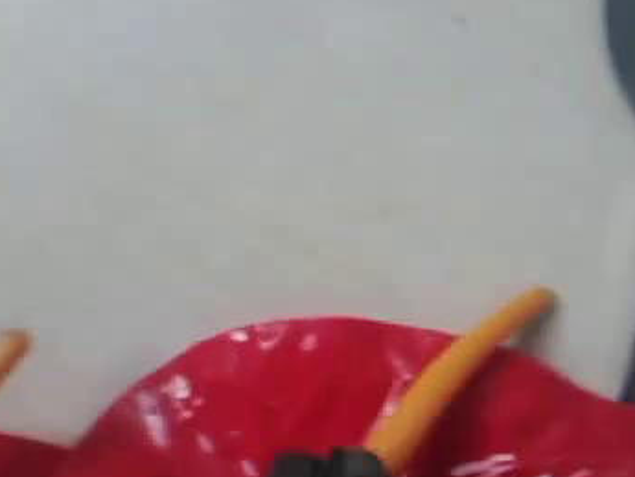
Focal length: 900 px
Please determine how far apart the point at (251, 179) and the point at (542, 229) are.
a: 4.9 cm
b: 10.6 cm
a
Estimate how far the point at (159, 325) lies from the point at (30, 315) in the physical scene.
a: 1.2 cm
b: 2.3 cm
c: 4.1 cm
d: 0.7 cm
b
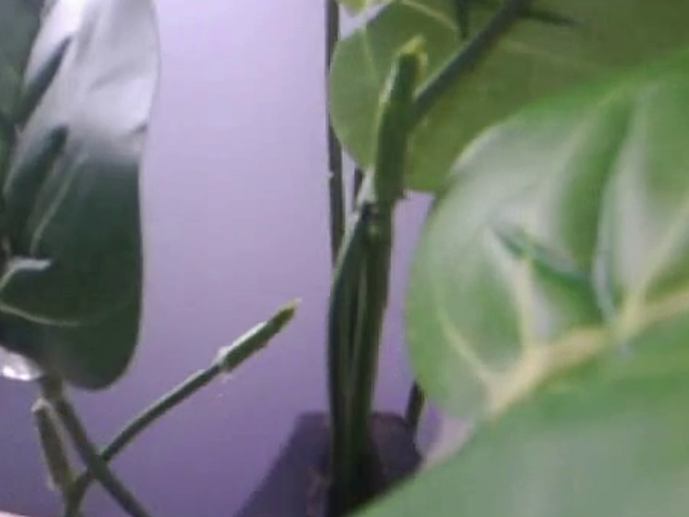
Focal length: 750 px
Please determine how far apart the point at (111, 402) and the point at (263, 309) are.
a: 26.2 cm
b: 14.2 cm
a
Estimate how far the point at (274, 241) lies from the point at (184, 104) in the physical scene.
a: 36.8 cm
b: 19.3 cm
b
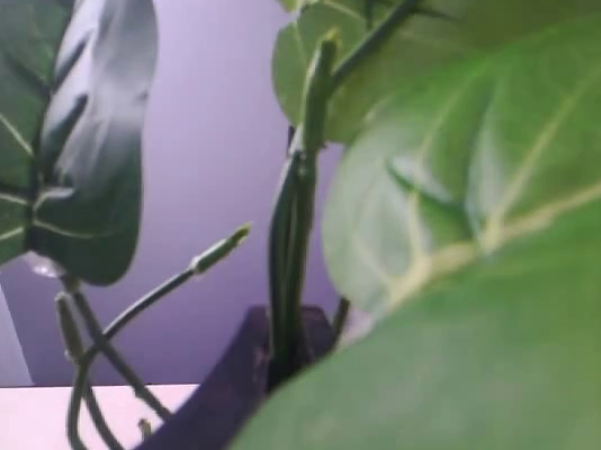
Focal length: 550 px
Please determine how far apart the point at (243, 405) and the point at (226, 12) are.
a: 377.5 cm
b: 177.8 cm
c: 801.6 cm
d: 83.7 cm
d
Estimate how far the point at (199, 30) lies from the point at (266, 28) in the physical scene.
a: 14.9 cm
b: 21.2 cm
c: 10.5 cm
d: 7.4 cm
c
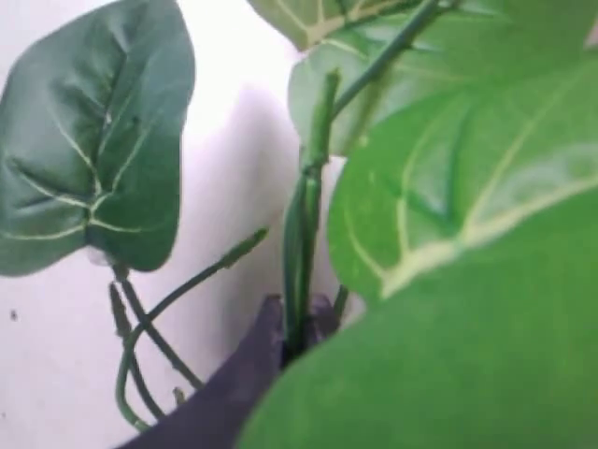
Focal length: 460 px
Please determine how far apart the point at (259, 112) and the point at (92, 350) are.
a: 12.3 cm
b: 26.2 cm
a
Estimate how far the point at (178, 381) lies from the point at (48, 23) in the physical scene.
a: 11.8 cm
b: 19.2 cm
b
